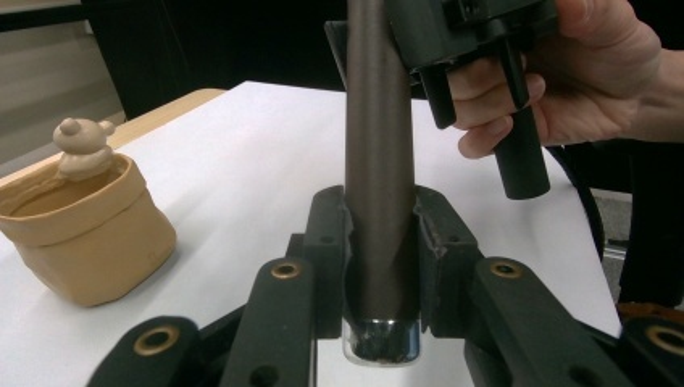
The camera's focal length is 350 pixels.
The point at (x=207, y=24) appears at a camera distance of 44.2 inches.
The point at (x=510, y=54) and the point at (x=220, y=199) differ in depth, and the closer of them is the point at (x=510, y=54).
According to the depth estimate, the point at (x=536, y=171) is 7.3 inches from the camera.
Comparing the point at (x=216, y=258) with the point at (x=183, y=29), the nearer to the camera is the point at (x=216, y=258).
